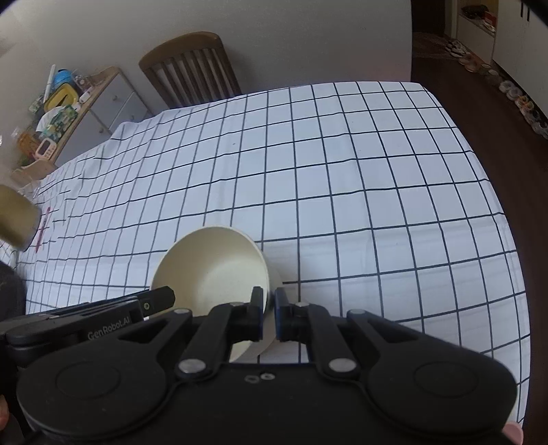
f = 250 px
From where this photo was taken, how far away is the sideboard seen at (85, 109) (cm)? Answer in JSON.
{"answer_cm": 70.9}
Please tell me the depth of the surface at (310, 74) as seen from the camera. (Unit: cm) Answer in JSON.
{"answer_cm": 95.7}
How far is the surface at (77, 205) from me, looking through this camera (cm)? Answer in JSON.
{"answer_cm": 42.3}
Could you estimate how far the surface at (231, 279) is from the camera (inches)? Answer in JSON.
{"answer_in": 8.1}
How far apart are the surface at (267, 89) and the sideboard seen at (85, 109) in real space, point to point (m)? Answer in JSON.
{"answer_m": 0.797}
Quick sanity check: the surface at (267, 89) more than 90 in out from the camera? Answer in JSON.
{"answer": false}
